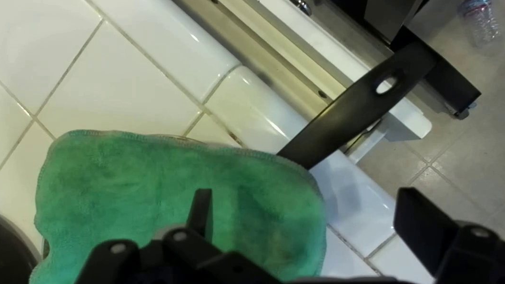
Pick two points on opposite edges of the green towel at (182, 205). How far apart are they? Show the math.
Real span: about 15.9 cm
Edges: (39, 232), (315, 180)
Span in the image = sqrt((315 - 39)^2 + (232 - 180)^2) = 281 px
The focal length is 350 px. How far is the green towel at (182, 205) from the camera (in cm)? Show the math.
Distance = focal length * real span / span in the image = 350 * 15.9 / 281 = 19.8 cm
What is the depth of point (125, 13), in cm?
27.4
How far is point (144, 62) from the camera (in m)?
0.27
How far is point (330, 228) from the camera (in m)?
0.24
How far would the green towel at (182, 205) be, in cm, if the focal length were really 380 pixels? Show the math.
Distance = focal length * real span / span in the image = 380 * 15.9 / 281 = 21.5 cm
